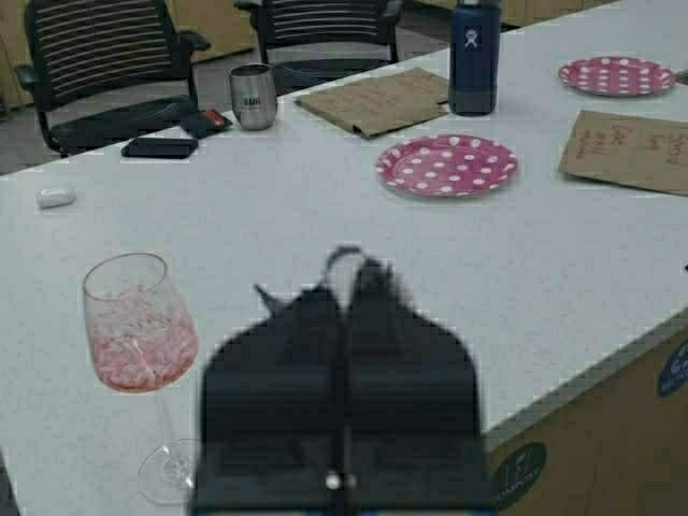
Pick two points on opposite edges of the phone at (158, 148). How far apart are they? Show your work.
Actual span ≈ 13.1 cm
Edge pixels: (123, 148), (195, 148)
Span in pixels = 195 − 123 = 72 px
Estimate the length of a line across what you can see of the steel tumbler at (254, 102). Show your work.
Actual span ≈ 11.5 cm
Edge pixels: (249, 64), (258, 129)
Span in pixels = √((258 − 249)² + (129 − 64)²) = 66 px
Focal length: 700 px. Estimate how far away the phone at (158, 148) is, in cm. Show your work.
Distance from the camera = focal length × actual span ÷ span in pixels = 700 × 13.1 ÷ 72 = 127.4 cm
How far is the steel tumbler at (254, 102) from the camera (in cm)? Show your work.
Distance from the camera = focal length × actual span ÷ span in pixels = 700 × 11.5 ÷ 66 = 122.0 cm
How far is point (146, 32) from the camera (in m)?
2.185
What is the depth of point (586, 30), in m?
1.632
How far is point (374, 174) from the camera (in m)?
1.067
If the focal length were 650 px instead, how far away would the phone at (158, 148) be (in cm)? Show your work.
Distance from the camera = focal length × actual span ÷ span in pixels = 650 × 13.1 ÷ 72 = 118.3 cm
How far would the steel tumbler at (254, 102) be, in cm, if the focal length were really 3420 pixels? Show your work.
Distance from the camera = focal length × actual span ÷ span in pixels = 3420 × 11.5 ÷ 66 = 595.9 cm
